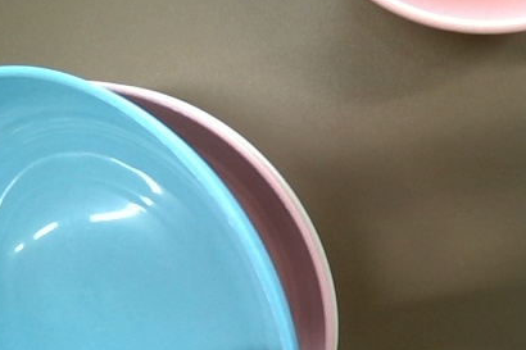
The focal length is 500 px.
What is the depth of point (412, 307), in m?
0.226
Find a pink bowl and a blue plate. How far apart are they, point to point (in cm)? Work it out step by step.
Pink bowl: at (277, 216), depth ≈ 21.0 cm
Blue plate: at (104, 299), depth ≈ 19.9 cm
Offset in the image plane ≈ 7.7 cm
Depth offset = 21.0 - 19.9 = 1.1 cm
Straight-line distance = √(offset in the image plane² + depth offset²) = √(7.7² + 1.1²) = 7.8 cm
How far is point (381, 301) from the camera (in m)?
0.227
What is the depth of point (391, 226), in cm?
22.1
